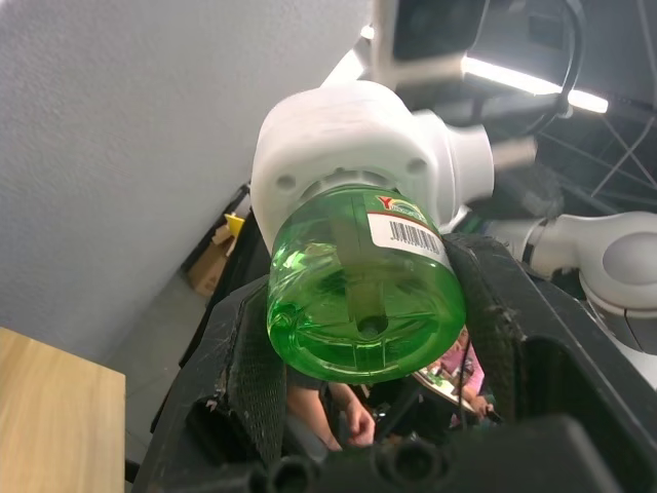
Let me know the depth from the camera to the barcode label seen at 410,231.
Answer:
8.2 cm
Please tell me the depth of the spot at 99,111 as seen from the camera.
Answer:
52.6 cm
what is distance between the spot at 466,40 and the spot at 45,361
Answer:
45.8 cm
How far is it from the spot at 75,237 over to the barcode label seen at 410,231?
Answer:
66.9 cm
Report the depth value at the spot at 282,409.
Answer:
8.9 cm
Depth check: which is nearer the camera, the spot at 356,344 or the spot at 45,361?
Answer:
the spot at 356,344
